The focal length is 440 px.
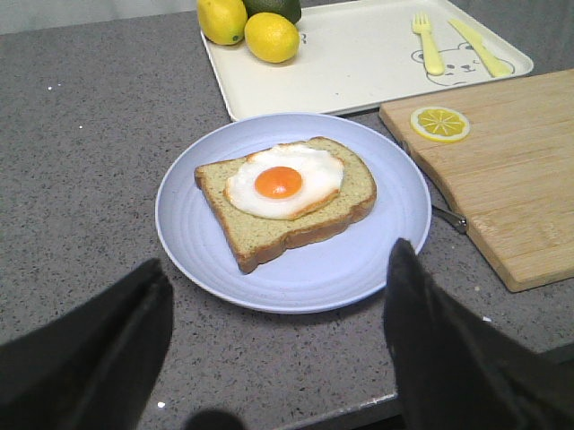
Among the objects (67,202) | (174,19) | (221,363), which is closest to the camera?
(221,363)

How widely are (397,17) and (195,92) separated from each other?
340 millimetres

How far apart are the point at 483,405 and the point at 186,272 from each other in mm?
261

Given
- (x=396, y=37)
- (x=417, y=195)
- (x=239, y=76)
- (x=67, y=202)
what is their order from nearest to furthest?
(x=417, y=195)
(x=67, y=202)
(x=239, y=76)
(x=396, y=37)

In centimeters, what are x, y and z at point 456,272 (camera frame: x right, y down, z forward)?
(13.1, 6.0, 34.3)

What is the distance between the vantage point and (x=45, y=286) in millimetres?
342

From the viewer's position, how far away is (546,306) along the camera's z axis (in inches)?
12.58

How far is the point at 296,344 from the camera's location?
0.30 meters

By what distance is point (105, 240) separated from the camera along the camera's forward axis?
37.4 cm

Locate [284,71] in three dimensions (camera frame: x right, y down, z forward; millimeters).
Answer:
(-4, -159, 564)

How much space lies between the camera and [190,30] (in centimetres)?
65.8

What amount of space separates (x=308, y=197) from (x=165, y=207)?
119mm

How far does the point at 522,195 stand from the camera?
0.38 metres

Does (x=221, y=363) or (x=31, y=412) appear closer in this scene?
(x=31, y=412)

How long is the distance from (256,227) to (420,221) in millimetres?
131

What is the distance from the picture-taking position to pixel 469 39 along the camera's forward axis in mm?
606

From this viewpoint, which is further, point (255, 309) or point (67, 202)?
point (67, 202)

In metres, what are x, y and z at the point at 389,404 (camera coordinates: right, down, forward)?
(0.065, 0.133, 0.281)

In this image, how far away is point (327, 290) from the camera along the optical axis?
327mm

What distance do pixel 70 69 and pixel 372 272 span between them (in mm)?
485

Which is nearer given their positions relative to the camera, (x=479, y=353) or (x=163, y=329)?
(x=479, y=353)

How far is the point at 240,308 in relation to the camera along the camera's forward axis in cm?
32.6

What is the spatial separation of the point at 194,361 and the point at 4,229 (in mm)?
219
